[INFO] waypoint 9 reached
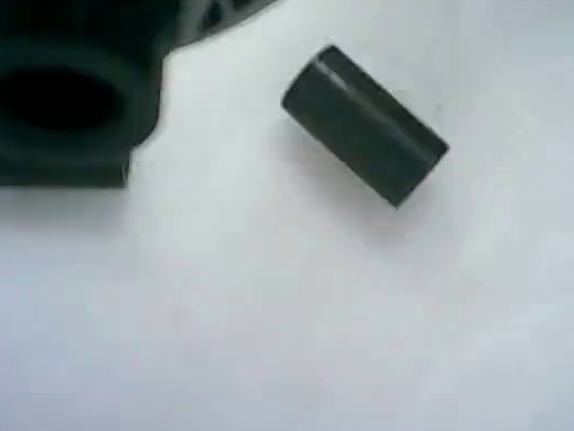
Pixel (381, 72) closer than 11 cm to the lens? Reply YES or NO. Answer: NO.
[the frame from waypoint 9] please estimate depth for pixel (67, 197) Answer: 25 cm.
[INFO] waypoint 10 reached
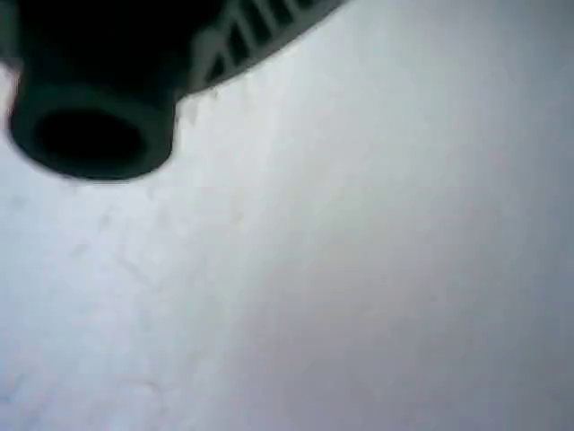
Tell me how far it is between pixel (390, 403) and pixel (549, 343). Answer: 11 cm.
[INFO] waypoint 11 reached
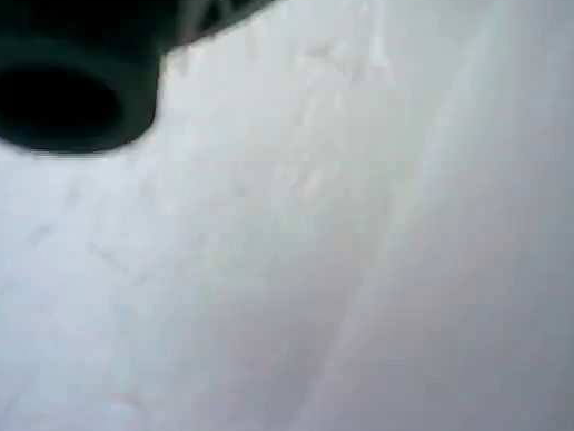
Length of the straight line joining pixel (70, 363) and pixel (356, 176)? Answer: 16 cm.
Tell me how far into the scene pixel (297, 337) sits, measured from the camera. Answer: 24 cm.
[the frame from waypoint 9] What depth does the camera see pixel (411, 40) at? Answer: 25 cm.
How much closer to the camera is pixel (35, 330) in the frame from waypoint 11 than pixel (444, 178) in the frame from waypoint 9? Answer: 4 cm.
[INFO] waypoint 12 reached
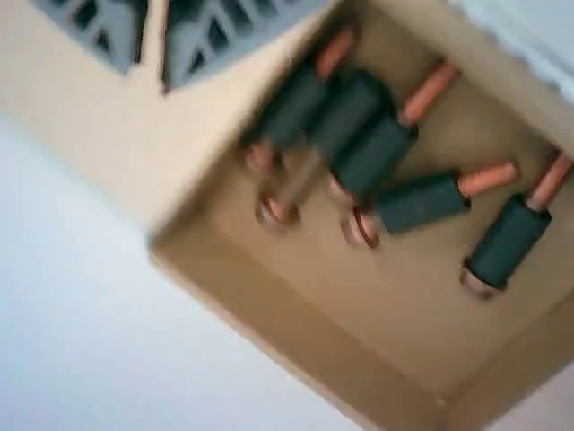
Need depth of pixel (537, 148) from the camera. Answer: 25 cm.
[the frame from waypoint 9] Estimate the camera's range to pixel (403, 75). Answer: 26 cm.
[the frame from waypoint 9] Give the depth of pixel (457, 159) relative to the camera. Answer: 27 cm.
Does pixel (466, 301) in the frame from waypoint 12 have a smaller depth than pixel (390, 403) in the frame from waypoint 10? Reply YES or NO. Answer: NO.
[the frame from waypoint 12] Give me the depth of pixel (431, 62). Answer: 25 cm.
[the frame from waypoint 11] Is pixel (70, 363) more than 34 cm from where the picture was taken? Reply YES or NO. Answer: NO.
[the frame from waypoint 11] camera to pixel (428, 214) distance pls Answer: 25 cm.
